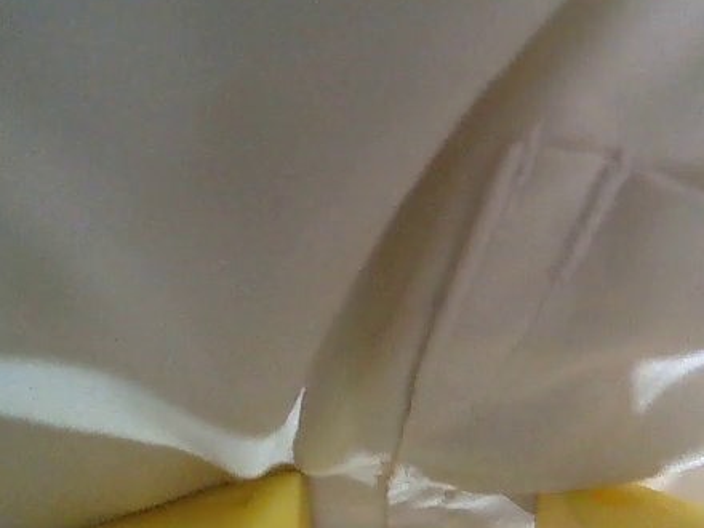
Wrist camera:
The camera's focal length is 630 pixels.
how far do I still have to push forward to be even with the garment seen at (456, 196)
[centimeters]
Still 0.6 centimeters.
